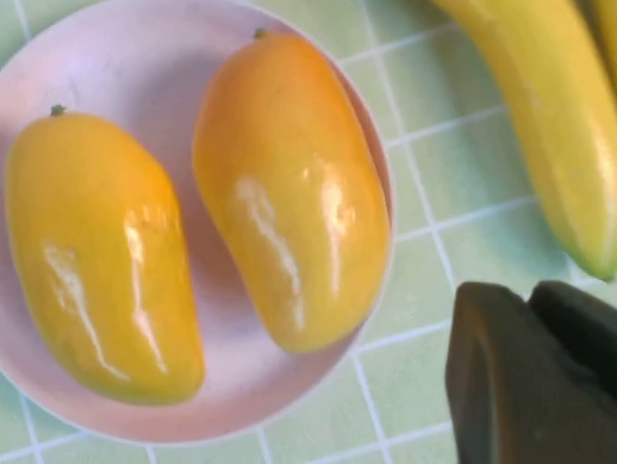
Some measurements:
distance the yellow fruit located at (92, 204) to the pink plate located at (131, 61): 8.8 centimetres.
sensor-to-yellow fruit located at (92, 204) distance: 25.7 centimetres.
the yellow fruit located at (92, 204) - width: 6.4 centimetres.
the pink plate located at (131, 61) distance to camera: 31.9 centimetres.
